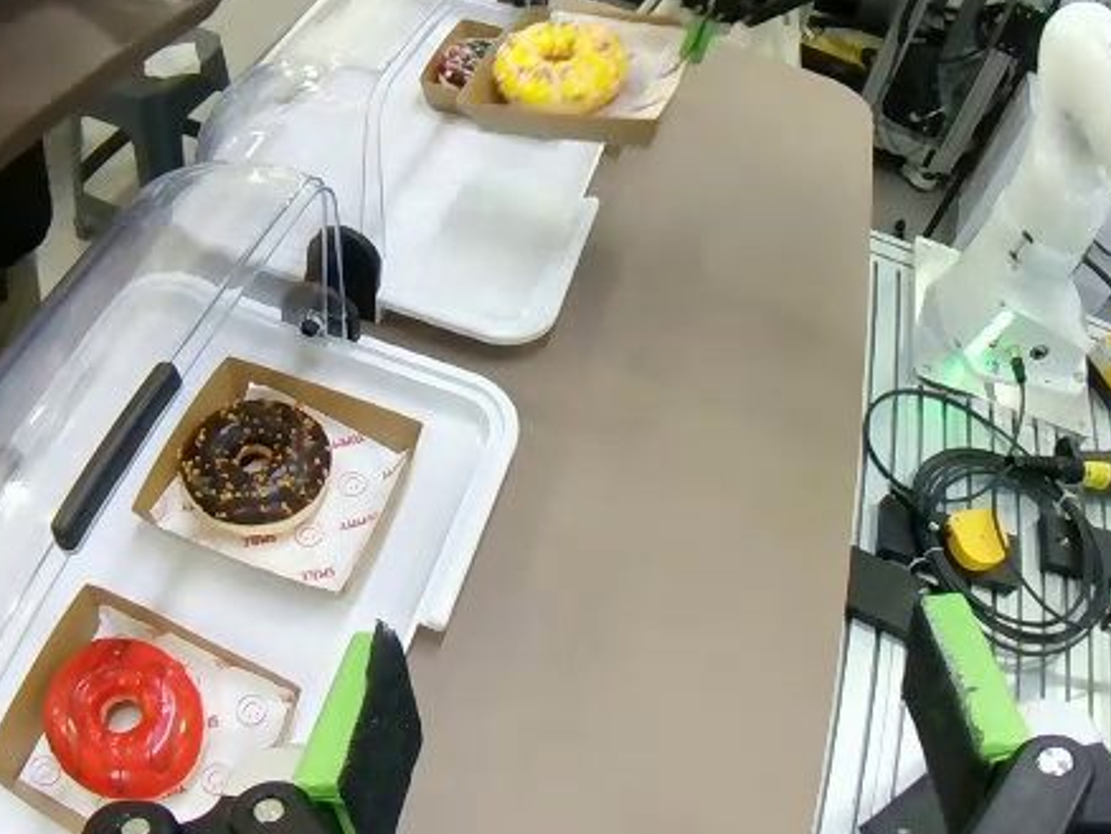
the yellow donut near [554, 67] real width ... 0.092m
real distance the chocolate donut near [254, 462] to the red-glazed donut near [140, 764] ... 0.198m
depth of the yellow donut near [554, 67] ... 0.613m
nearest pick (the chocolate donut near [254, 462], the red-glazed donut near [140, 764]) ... the red-glazed donut
